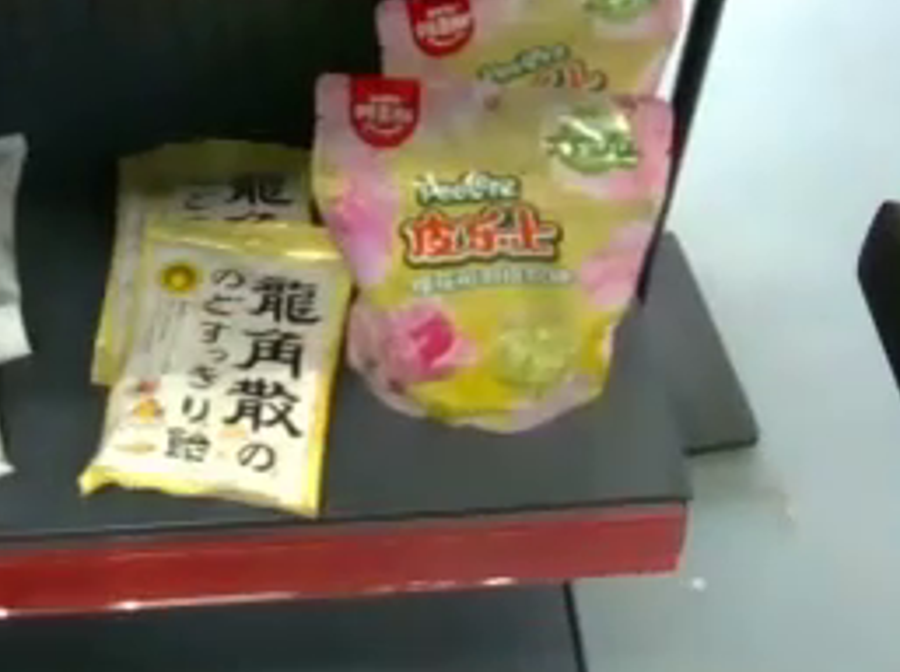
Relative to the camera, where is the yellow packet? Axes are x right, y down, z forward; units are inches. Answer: (-2.6, 2.8, 25.8)
